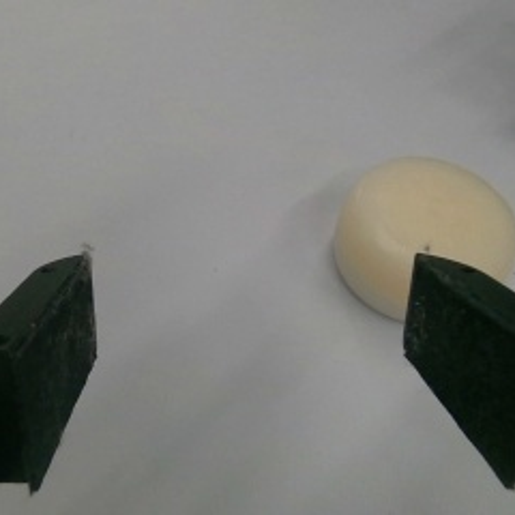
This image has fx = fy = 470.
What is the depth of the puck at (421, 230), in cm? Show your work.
Actual span ≈ 7.0 cm
Edge pixels: (334, 263), (506, 200)
Apparent span = √((506 - 334)² + (263 - 200)²) = 183 px
Distance from the camera = focal length × actual span / apparent span = 470 × 7.0 / 183 = 18.0 cm
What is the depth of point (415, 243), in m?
0.167
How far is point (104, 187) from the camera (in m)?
0.225
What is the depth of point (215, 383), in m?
0.171
